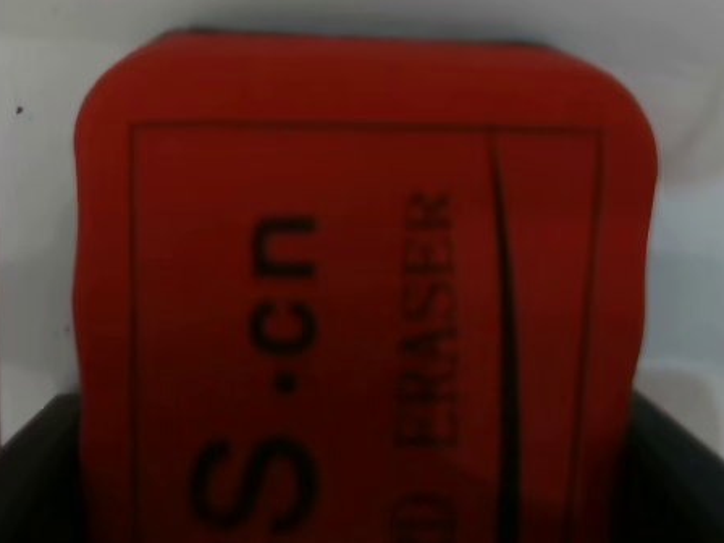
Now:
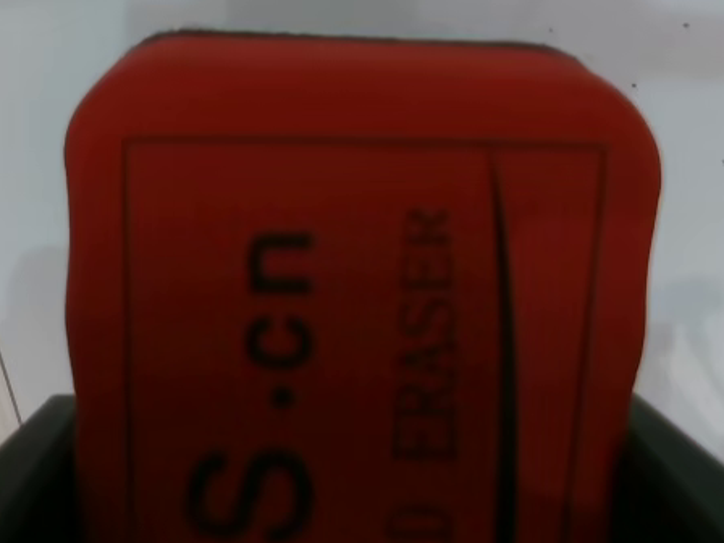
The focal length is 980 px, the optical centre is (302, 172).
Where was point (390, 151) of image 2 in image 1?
moved
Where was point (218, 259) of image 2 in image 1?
moved
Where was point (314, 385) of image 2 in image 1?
moved
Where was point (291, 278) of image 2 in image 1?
moved
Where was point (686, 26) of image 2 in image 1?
out of view
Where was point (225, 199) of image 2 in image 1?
moved
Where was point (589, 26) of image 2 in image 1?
out of view
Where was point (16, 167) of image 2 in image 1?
out of view
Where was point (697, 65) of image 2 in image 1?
out of view
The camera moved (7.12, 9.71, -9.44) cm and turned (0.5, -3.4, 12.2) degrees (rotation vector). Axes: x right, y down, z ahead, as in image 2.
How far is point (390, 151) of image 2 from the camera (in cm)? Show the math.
Match in image 1: it moved, so can't triangulate
Depth ≈ 8.8 cm
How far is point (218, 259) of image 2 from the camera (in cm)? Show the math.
Match in image 1: it moved, so can't triangulate
Depth ≈ 8.8 cm
